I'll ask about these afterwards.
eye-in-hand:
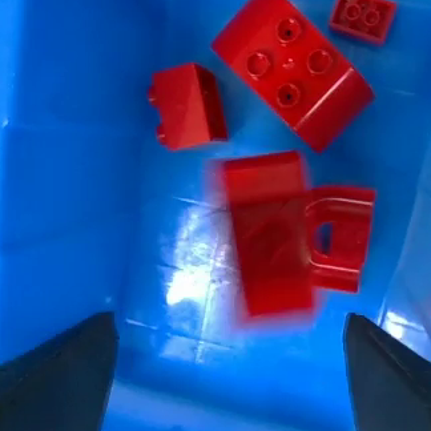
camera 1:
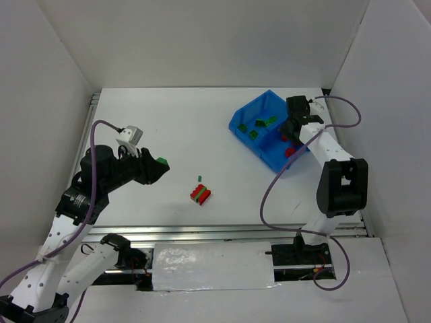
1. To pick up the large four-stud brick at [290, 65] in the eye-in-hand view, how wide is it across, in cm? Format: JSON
{"estimate_cm": 3.2}
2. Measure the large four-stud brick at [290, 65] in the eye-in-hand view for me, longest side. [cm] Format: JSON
{"estimate_cm": 6.0}
